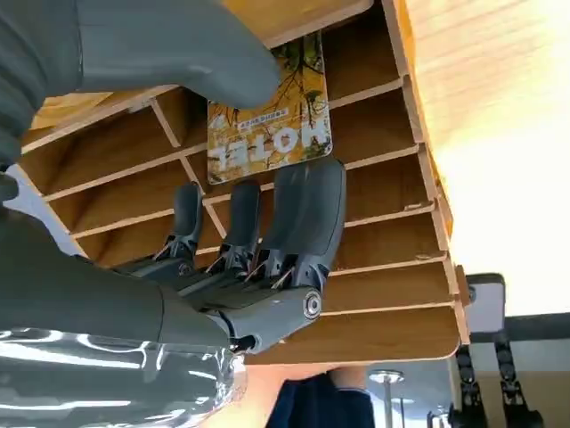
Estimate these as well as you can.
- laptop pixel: Laptop not visible.
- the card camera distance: 6.0 inches.
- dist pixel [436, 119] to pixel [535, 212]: 6.0 inches.
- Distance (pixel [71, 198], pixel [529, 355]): 131.2 inches.
